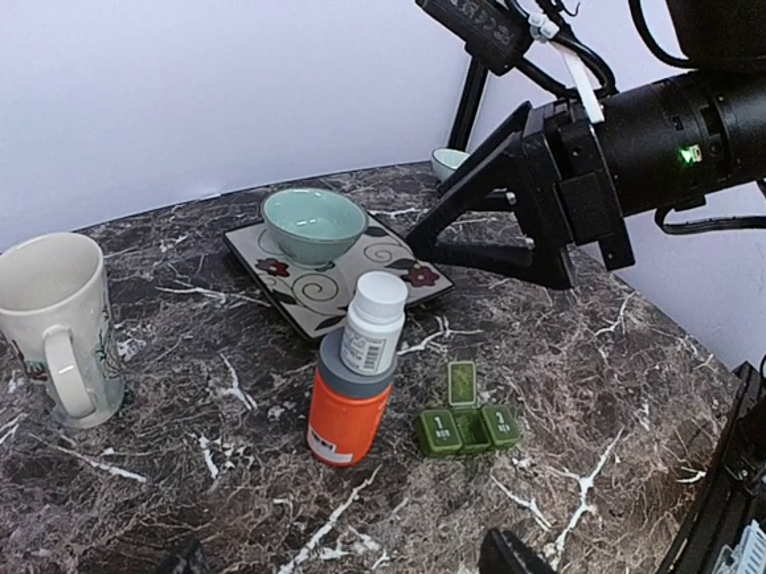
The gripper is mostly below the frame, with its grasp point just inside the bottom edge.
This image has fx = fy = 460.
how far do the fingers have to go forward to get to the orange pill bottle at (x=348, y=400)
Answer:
Estimated 0.179 m.
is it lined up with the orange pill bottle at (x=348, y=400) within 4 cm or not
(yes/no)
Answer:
no
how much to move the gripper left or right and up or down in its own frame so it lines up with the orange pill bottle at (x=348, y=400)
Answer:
The gripper should go 0.002 m to the right and 0.076 m down.
